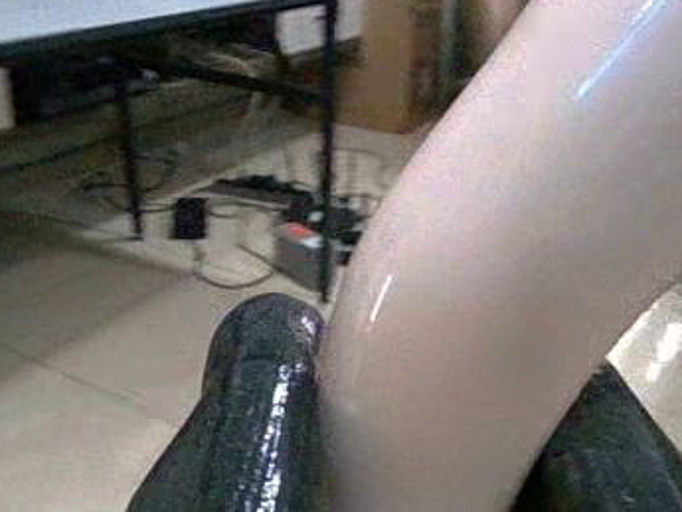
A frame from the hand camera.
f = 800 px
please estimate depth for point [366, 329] 6.6 cm
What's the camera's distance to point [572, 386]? 6.5 cm
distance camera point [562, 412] 6.6 cm
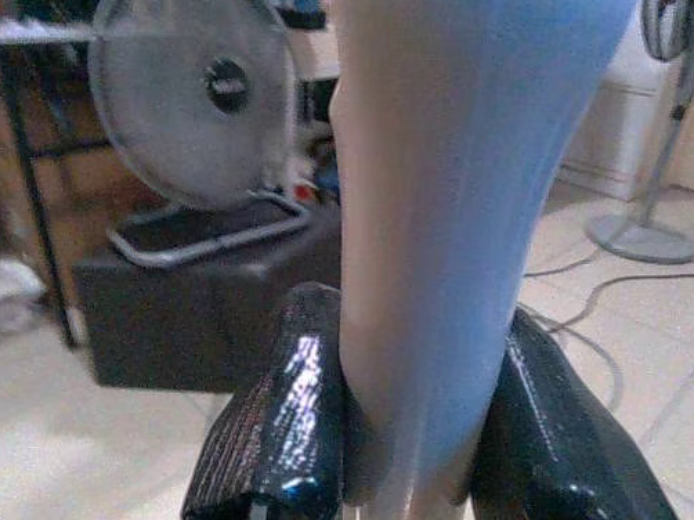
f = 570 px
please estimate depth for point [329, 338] 7.0 cm
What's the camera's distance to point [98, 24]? 84.3 cm
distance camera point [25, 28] 102.6 cm
